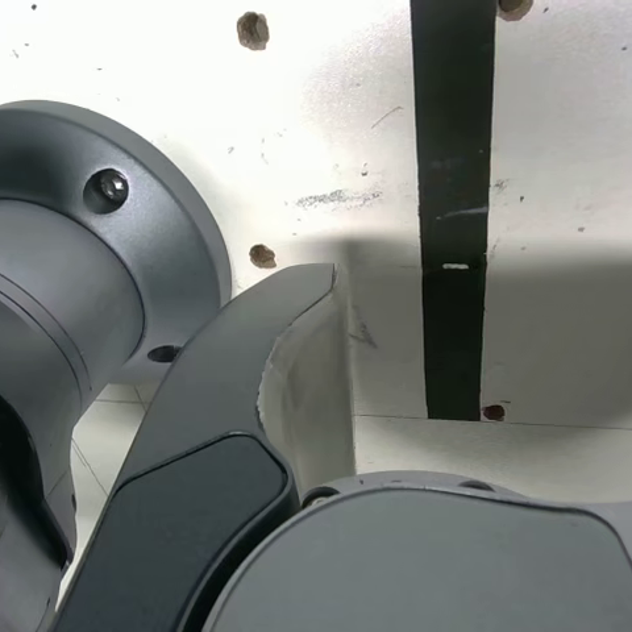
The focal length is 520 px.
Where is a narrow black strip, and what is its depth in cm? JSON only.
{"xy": [453, 32], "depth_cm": 12.4}
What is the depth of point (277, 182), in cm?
15.5
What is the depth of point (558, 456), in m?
0.202
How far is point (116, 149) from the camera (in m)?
0.146
